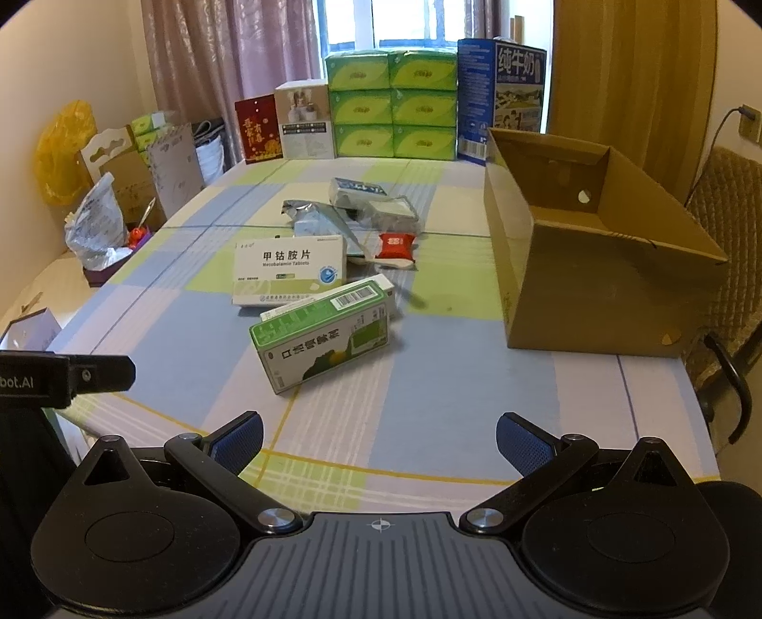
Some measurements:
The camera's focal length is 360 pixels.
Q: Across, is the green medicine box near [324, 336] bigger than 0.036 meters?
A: Yes.
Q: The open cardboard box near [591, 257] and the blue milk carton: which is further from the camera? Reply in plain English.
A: I think the blue milk carton.
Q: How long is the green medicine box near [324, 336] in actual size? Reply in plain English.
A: Somewhere around 0.110 meters.
